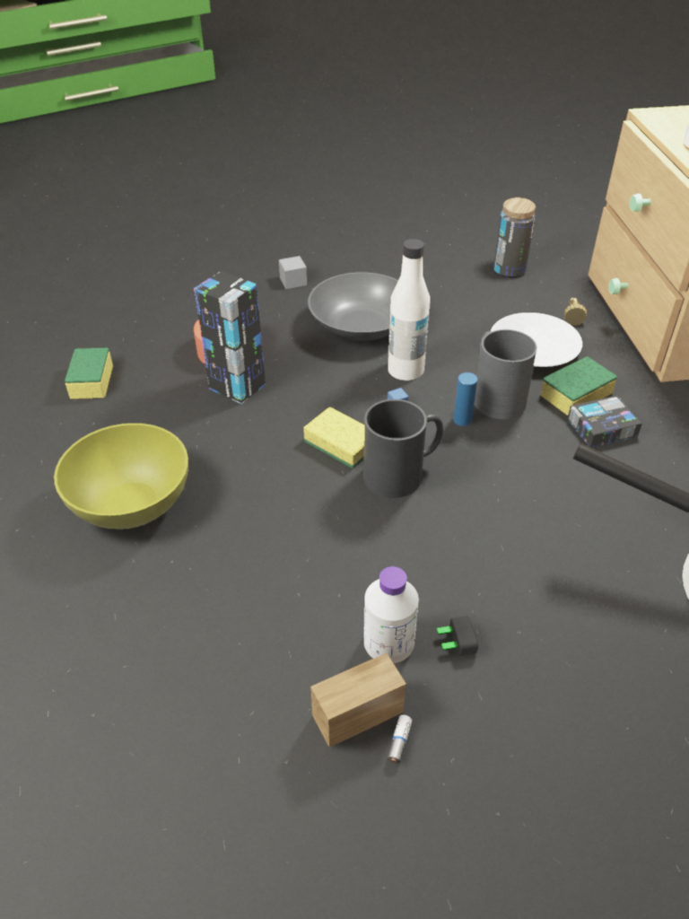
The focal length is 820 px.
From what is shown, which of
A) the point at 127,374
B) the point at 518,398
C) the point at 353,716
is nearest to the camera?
the point at 353,716

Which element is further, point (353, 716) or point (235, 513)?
point (235, 513)

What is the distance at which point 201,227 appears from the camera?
1.723 metres

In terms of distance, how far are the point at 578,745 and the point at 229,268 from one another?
3.597 feet

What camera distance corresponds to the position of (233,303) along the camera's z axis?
118.5cm

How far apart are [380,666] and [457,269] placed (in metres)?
0.939

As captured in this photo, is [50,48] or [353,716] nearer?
[353,716]

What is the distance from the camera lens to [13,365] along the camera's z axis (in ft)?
4.536

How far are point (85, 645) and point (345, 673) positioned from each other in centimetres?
32.7

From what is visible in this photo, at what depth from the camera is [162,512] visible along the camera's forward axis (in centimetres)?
109.2

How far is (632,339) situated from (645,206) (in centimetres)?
22.0

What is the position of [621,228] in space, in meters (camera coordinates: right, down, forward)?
(0.475, -0.396, 1.409)

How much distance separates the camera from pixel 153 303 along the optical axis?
1.516m

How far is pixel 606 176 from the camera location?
1.890 meters

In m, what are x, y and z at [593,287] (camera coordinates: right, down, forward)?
(0.470, -0.324, 1.550)

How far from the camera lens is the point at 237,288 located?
120.4cm

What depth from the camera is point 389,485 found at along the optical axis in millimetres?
1142

